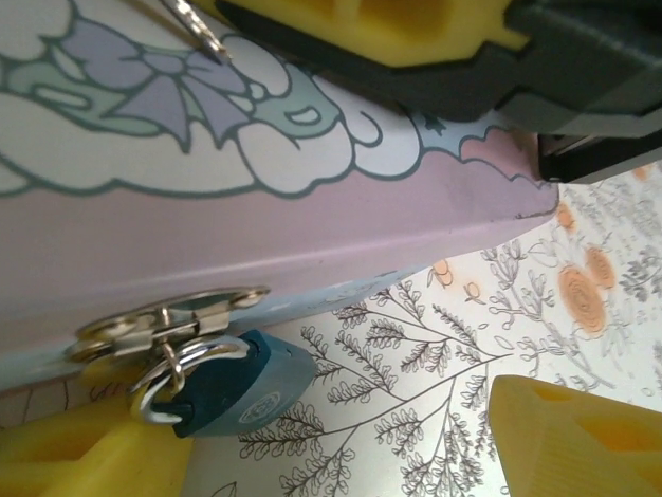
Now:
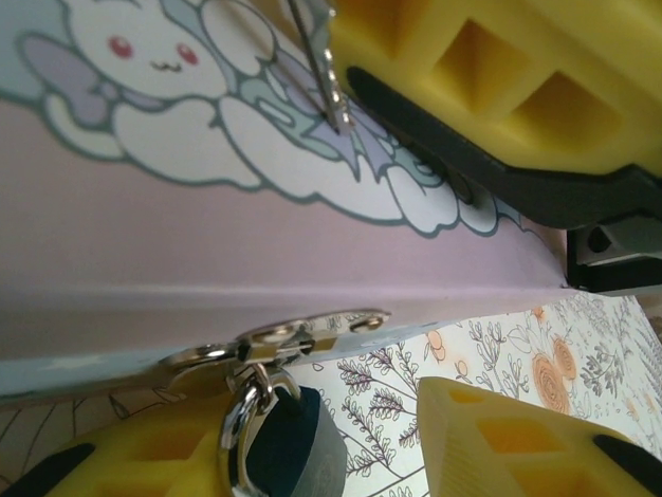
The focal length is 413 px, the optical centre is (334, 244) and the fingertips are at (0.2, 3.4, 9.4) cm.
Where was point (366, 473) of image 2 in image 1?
[365, 399]
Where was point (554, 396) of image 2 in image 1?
[586, 307]
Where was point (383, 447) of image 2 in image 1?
[383, 374]
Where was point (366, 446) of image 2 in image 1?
[364, 375]
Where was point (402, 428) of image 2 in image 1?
[404, 355]
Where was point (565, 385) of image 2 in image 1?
[600, 295]
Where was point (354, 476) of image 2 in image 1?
[352, 403]
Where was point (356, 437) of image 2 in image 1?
[353, 367]
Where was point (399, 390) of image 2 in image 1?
[399, 319]
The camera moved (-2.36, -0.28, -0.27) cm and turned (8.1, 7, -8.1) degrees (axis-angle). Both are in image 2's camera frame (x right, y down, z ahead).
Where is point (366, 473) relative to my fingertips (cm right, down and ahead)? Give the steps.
In image 1: (365, 399)
Lens distortion: small
Corrected for the turn = (365, 399) rotated by (-8.1, -7, 8.1) degrees = (287, 469)
Shift in x = 287 - 366 = -79 px
Pixels from centre = 287 - 334 = -47 px
Depth = (focal length · move right - pixels from centre · move ahead) / shift = (413 · (-2.36) - (-47) · (-0.27)) / (-79) = (-974.68 - 12.69) / (-79) = -987.37 / (-79) = 12.5 cm
Right of the camera = (x - centre x) · depth / focal length = (366 - 334) · 12.5 / 413 = 1.0 cm
Down from the camera = (y - centre y) · depth / focal length = (473 - 244) · 12.5 / 413 = 6.9 cm
From the fingertips = (right, down, depth) - fingertips = (1.0, 6.9, 12.5) - (0.2, 3.4, 9.4) = (0.8, 3.5, 3.1) cm
Between the fingers? no
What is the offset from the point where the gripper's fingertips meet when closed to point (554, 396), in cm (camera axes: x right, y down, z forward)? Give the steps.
In image 1: (586, 307)
Lens distortion: small
Corrected for the turn = (586, 307) rotated by (-8.1, -7, 8.1) degrees = (514, 393)
Shift in x = 514 - 554 = -40 px
Pixels from centre = 514 - 334 = 180 px
Depth = (focal length · move right - pixels from centre · move ahead) / shift = (413 · (-2.36) - 180 · (-0.27)) / (-40) = (-974.68 - (-48.6)) / (-40) = -926.08 / (-40) = 23.2 cm
Right of the camera = (x - centre x) · depth / focal length = (554 - 334) · 23.2 / 413 = 12.4 cm
Down from the camera = (y - centre y) · depth / focal length = (396 - 244) · 23.2 / 413 = 8.5 cm
From the fingertips = (right, down, depth) - fingertips = (12.4, 8.5, 23.2) - (0.2, 3.4, 9.4) = (12.2, 5.1, 13.8) cm
Between the fingers? no
